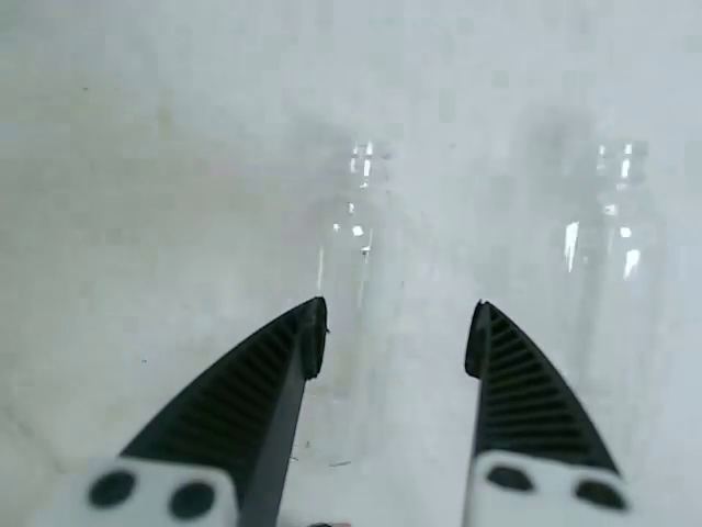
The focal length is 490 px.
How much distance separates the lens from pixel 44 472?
0.733 ft

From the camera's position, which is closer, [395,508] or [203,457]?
[203,457]

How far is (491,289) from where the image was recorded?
194mm

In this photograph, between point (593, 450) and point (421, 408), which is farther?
point (421, 408)

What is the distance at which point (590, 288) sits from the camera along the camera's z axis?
7.59 inches

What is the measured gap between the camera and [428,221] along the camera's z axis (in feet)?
0.61

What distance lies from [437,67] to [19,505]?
0.27 metres

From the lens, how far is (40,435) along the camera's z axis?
0.22 m

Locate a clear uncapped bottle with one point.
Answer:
(360,246)

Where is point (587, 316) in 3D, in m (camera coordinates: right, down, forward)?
(0.090, 0.021, 0.196)

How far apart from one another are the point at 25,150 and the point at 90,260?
45 mm

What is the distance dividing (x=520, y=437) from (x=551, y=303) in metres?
0.12

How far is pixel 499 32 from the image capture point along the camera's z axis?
167 mm

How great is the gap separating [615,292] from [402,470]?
11.8 centimetres

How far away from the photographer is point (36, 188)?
0.18 meters

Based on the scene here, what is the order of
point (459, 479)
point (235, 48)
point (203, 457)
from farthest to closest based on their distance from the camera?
point (459, 479)
point (235, 48)
point (203, 457)

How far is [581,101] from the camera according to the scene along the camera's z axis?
0.568ft

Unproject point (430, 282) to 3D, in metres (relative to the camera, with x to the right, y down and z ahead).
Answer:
(0.028, 0.007, 0.193)
